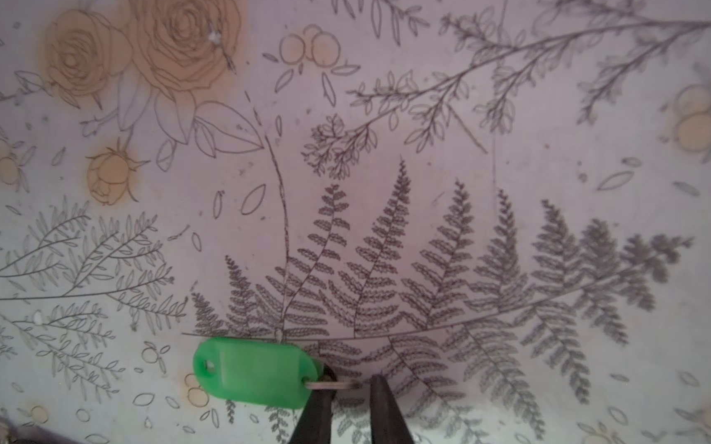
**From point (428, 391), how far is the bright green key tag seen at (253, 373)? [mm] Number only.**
60

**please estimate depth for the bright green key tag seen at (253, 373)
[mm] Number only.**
94

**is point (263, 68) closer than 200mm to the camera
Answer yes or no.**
Yes.

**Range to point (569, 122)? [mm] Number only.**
81

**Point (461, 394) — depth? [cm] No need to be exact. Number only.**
9

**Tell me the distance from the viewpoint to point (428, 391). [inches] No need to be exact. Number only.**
4

